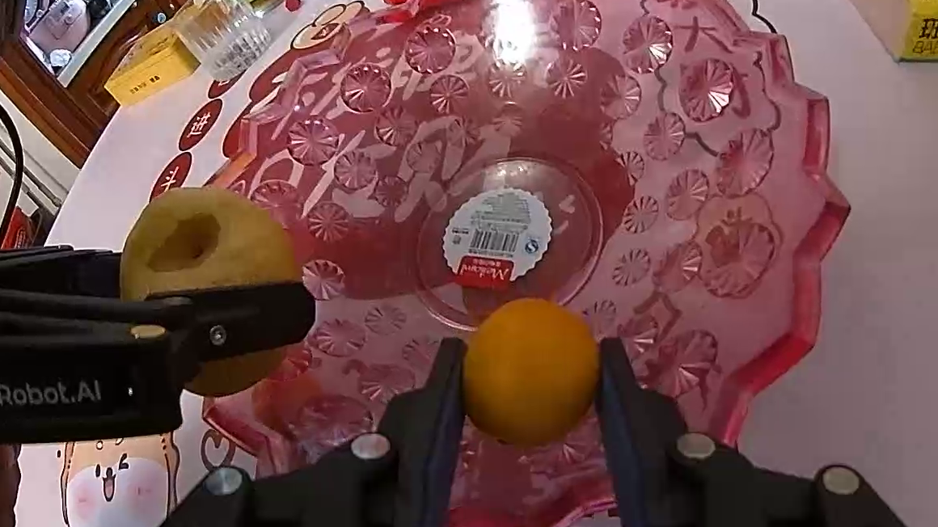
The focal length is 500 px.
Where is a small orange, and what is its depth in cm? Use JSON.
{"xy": [534, 354], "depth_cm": 10.4}
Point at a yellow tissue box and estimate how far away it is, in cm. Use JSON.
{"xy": [157, 59], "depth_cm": 44.6}
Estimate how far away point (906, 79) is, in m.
0.228
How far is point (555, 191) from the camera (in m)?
0.244
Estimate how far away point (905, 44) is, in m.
0.221
